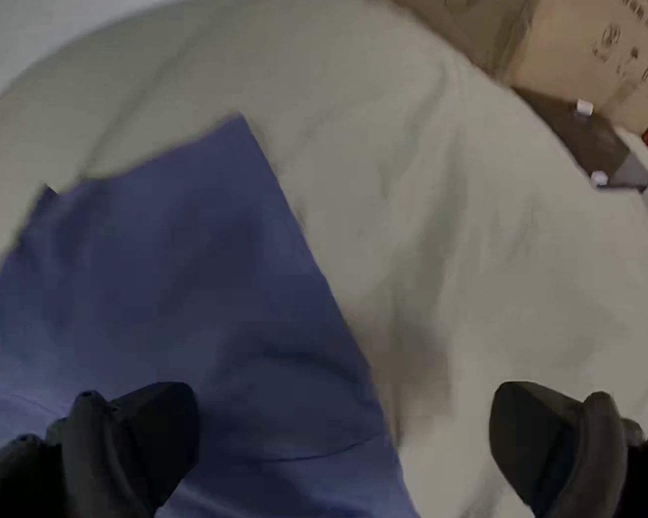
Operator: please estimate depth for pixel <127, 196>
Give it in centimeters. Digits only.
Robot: 13.9
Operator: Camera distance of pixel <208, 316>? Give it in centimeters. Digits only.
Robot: 11.4
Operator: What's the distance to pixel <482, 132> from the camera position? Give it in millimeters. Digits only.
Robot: 190
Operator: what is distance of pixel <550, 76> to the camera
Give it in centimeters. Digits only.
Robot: 22.8
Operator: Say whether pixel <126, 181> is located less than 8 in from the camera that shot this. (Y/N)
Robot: Y
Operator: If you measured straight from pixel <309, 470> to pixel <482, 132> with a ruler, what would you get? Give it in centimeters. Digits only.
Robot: 25.1
